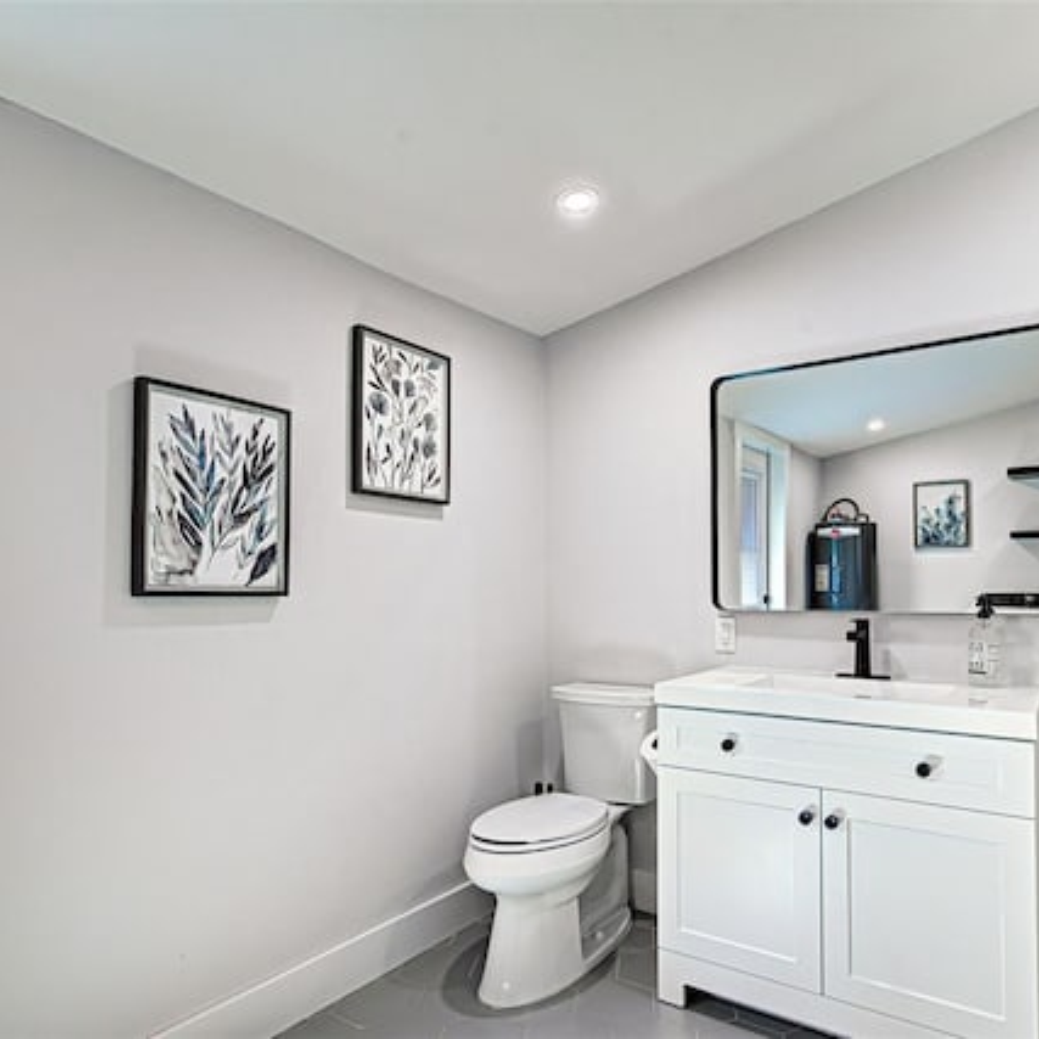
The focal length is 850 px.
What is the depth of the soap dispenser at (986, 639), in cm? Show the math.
Edge pixels: (985, 594), (983, 684)
Real size: about 25.5 cm
Apparent size = sqrt((985 - 983)^2 + (684 - 594)^2) = 90 px
Depth = focal length * real size / apparent size = 850 * 25.5 / 90 = 240.8 cm
